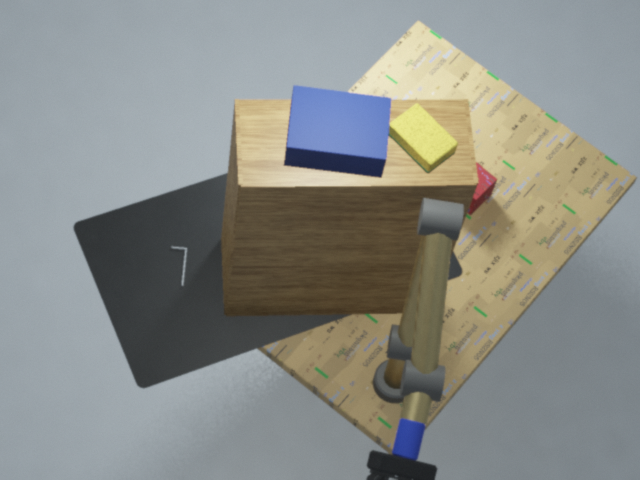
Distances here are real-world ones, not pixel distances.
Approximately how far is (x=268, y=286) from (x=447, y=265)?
1.489ft

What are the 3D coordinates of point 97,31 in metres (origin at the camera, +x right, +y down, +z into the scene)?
(-0.580, -0.543, 4.359)

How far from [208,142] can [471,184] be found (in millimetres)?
1521

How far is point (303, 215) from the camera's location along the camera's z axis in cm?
288.2

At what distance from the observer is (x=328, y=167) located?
2795 mm

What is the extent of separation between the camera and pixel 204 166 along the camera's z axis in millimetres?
4204

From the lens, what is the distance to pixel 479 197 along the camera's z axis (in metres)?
3.337

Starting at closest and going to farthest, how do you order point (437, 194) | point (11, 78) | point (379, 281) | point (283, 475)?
point (437, 194), point (379, 281), point (283, 475), point (11, 78)

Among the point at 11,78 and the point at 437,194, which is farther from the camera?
the point at 11,78

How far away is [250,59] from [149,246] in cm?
119.2

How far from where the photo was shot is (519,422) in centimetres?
396.7

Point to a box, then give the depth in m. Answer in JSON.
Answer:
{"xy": [338, 131], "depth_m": 2.771}

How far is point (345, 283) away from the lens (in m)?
3.134

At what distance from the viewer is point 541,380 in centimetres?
402.3

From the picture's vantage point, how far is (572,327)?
13.441 feet

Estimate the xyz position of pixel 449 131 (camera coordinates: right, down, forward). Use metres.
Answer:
(0.222, -0.186, 2.867)

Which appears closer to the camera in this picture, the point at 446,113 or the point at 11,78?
the point at 446,113

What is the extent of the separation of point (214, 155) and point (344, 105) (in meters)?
1.459
